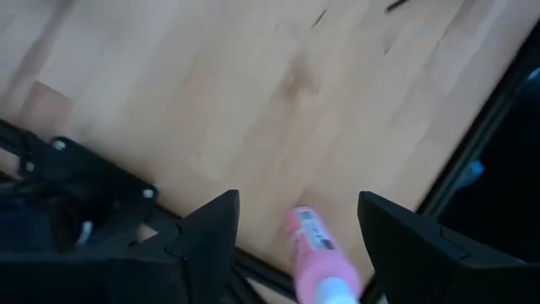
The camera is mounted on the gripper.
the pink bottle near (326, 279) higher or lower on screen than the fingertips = lower
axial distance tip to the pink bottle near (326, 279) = 0.06 meters
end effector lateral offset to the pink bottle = right 0.03 meters
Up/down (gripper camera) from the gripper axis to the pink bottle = down
